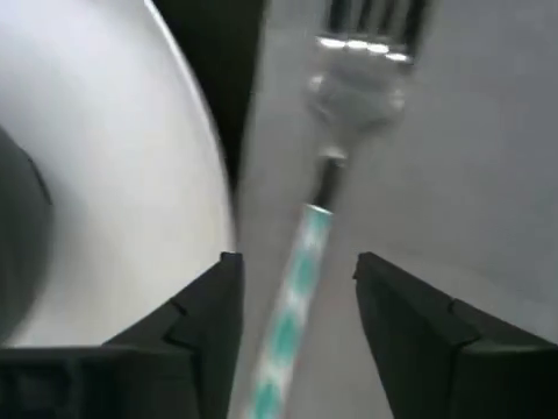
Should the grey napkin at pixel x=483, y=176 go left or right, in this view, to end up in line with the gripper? left
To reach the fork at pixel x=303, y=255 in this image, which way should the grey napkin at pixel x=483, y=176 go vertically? down
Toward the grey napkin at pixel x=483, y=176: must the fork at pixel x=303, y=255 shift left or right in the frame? right
